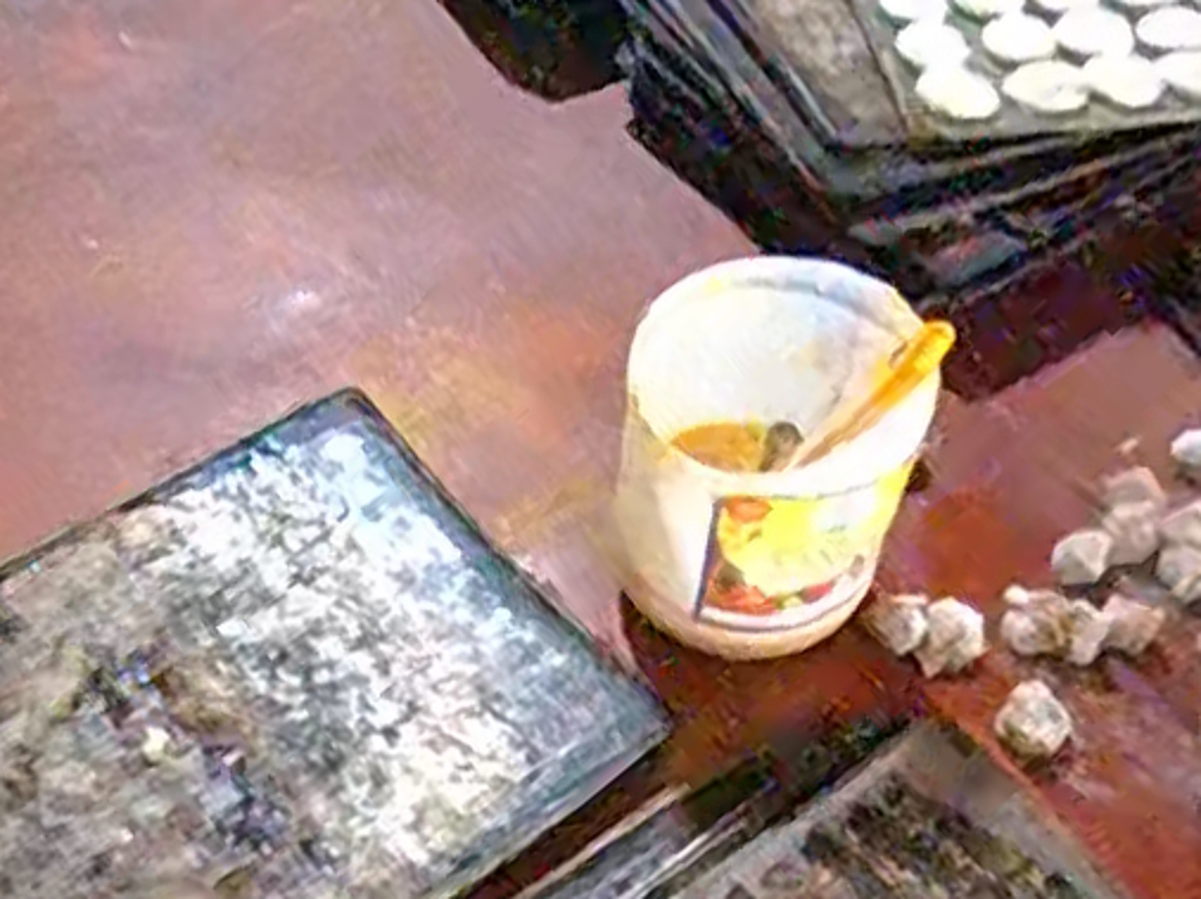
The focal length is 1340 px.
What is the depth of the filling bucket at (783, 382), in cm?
71.8
